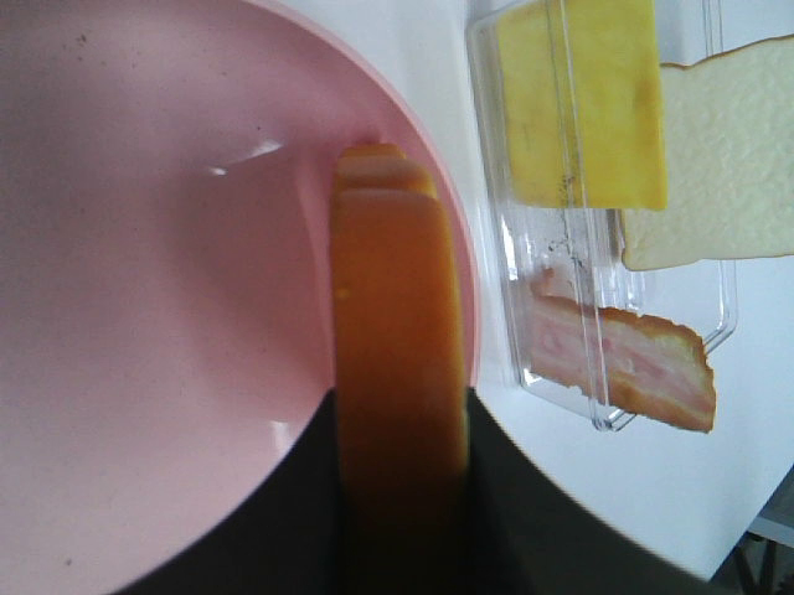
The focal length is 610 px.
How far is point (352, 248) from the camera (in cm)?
8.2
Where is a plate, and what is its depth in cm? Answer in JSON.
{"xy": [150, 311], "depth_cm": 18.0}
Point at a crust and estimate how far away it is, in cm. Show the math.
Location: (395, 373)
Edges: (336, 372), (464, 366)
Size in pixels = √((464 − 336)² + (372 − 366)²) = 128 px
Real size ≈ 1.7 cm
Depth = focal length × real size ÷ size in pixels = 610 × 1.7 ÷ 128 = 8.1 cm
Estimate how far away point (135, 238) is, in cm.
17.6
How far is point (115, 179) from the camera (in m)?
0.171
